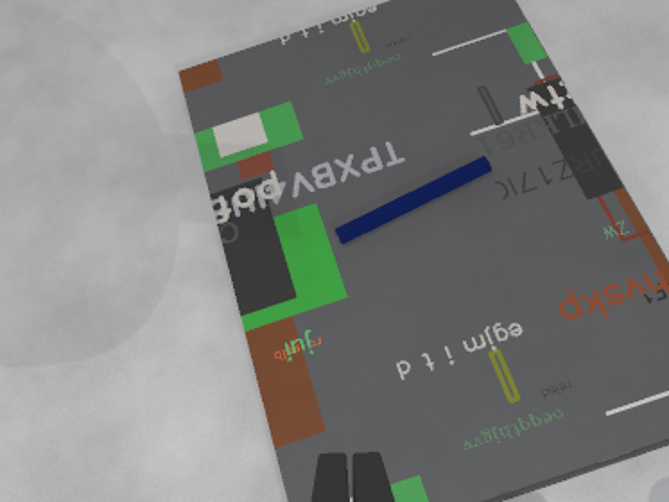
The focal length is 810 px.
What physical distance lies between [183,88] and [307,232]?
0.103 meters

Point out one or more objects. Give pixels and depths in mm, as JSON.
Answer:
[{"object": "book", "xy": [460, 291], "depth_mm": 302}]

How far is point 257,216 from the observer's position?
0.334 meters

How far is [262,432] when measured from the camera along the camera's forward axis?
0.980ft

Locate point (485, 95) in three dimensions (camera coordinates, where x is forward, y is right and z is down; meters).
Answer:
(0.346, 0.064, -0.066)

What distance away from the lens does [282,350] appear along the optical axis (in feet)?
0.991

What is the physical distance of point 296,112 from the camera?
1.176ft

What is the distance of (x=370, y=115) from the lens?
0.351m

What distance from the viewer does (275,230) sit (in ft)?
1.081

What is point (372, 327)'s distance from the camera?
301mm

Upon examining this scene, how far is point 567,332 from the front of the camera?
287 millimetres

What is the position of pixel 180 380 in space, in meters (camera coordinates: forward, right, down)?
(0.315, -0.060, 0.051)
